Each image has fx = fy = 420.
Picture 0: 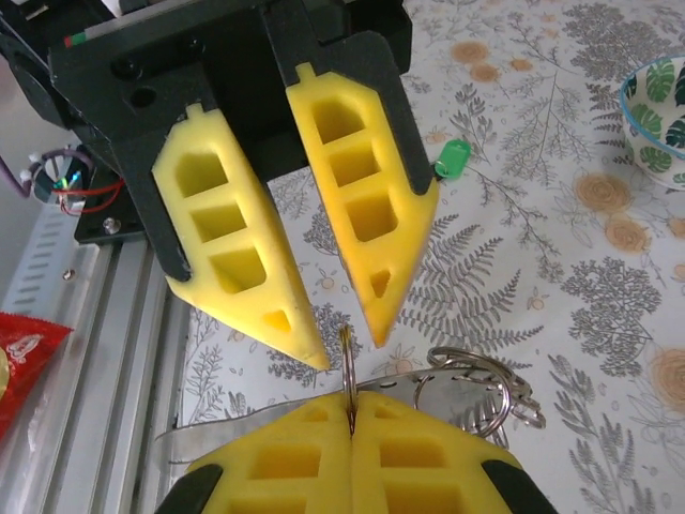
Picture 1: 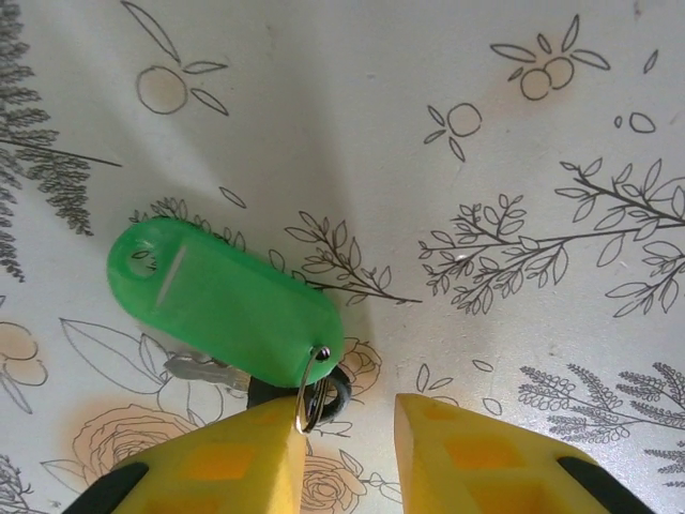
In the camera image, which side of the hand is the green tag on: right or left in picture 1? left
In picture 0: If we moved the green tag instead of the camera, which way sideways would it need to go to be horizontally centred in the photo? left
